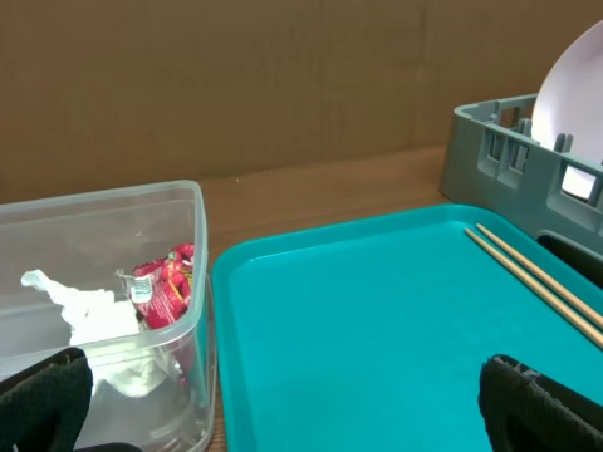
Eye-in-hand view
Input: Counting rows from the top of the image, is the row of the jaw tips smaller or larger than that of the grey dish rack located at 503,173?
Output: larger
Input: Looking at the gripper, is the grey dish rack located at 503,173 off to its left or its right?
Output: right
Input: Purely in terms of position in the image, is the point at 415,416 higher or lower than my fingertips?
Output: lower
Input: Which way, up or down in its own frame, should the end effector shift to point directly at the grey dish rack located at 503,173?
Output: down
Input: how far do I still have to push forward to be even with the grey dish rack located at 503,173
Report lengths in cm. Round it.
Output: 33
